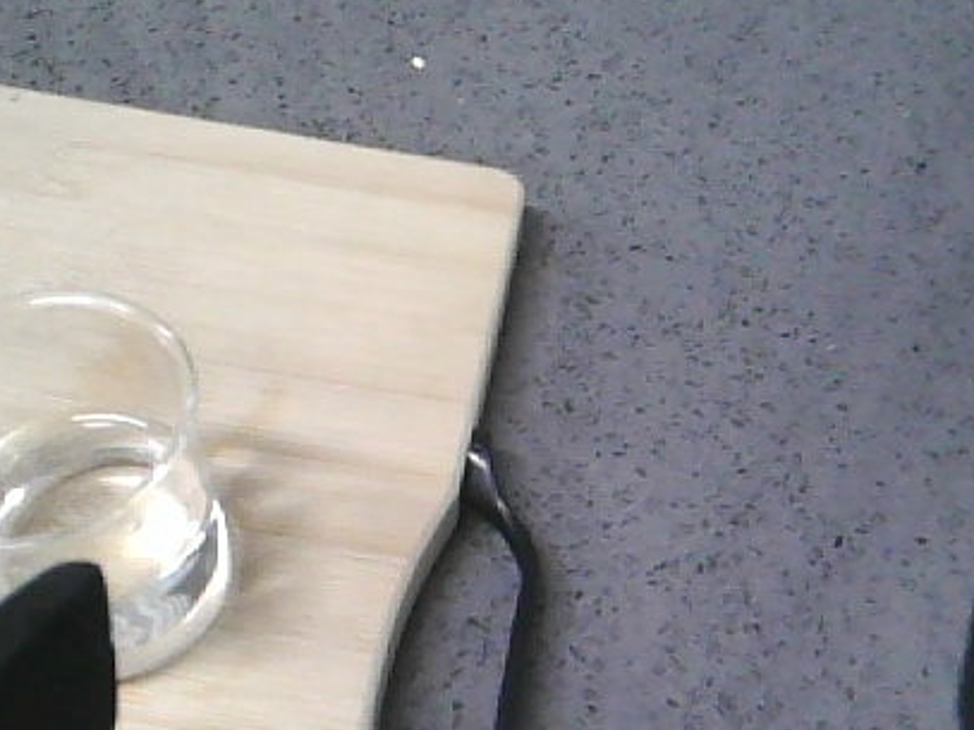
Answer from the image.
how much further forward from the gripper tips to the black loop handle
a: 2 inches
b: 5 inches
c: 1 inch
b
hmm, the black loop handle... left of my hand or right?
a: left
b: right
a
